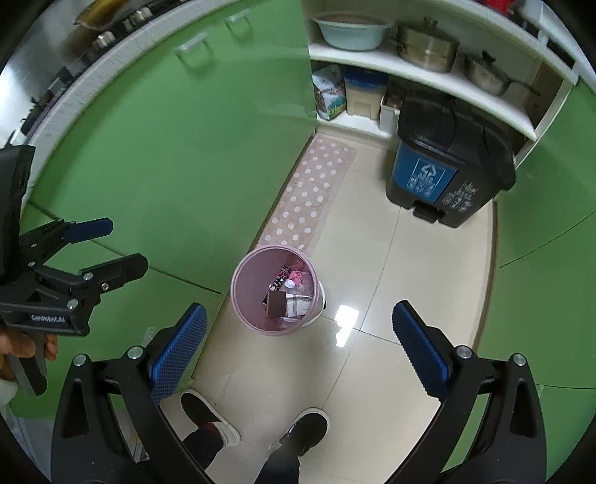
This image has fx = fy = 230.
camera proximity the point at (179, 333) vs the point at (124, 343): the point at (179, 333)
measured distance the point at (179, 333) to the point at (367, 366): 29.1 in
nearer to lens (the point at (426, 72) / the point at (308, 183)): the point at (426, 72)
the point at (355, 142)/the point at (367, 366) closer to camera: the point at (367, 366)
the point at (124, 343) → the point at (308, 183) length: 33.3 in
